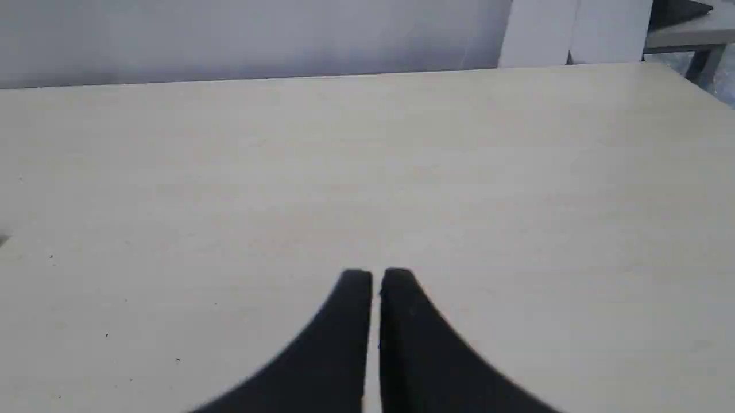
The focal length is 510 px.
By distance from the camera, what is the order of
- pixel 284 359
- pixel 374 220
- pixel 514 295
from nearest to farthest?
pixel 284 359
pixel 514 295
pixel 374 220

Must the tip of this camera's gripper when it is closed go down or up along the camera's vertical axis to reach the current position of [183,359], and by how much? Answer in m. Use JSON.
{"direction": "down", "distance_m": 0.074}

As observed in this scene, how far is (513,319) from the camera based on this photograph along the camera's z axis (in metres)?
0.341

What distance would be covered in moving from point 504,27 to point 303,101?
309 mm

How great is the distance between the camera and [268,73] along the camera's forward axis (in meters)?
0.720

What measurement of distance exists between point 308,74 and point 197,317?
1.514 ft

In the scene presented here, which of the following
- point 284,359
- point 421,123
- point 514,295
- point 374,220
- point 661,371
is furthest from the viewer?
point 421,123

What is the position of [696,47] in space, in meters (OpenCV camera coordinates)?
(0.577, -0.257, 0.906)

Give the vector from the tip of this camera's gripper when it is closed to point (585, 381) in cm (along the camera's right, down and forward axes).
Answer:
(12.6, 8.3, 18.2)

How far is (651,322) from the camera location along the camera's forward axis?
34.2 centimetres

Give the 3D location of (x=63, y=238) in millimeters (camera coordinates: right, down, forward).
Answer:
(-240, 35, 408)

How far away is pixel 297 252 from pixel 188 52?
1.365ft

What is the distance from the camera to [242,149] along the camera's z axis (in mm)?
531

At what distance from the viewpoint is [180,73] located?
0.703 metres

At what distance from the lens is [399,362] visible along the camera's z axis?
80 mm

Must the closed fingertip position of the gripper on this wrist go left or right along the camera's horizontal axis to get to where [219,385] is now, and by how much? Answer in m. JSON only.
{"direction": "left", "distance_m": 0.088}

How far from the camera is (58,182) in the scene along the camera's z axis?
0.475 metres

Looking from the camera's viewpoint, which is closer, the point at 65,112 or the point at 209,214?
the point at 209,214

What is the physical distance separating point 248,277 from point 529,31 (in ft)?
1.774

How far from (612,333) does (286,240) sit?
241 millimetres

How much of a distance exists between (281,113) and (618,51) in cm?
49.7

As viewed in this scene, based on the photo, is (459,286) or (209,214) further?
(209,214)

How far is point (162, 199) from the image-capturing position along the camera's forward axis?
0.454m

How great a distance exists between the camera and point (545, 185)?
18.89 inches

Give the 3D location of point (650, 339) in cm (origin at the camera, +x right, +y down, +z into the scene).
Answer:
(18.1, 9.3, 33.0)

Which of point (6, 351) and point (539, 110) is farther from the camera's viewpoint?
point (539, 110)

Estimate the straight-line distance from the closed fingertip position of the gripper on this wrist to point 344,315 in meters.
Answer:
0.030
